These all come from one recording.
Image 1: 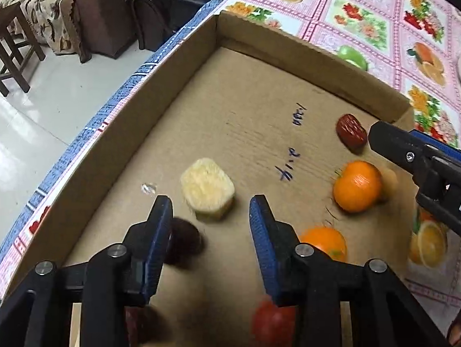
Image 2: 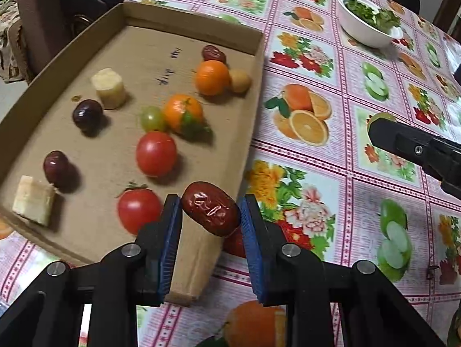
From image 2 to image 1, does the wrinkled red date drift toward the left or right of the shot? right
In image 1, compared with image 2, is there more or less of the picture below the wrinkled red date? more
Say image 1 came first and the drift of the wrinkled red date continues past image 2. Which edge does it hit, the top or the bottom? the bottom
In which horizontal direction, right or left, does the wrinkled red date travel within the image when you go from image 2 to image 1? right
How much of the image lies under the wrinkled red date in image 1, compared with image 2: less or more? more
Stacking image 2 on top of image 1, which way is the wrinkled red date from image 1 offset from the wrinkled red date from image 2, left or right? right
